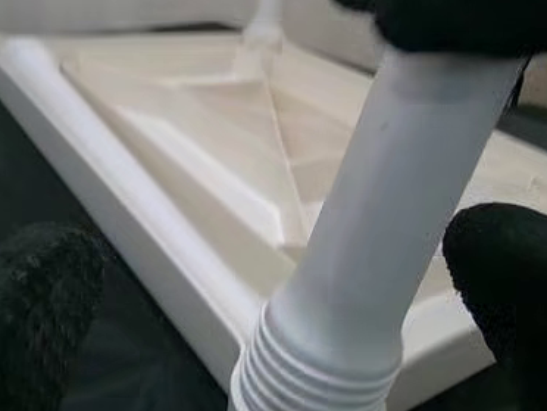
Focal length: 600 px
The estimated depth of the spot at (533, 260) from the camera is 3.2 in.
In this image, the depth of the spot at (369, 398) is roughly 8.0 in.
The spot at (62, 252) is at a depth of 3.3 in.
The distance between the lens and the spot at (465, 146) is 6.5 in.
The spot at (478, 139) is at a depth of 6.5 in.
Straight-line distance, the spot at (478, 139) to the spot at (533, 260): 3.5 in.
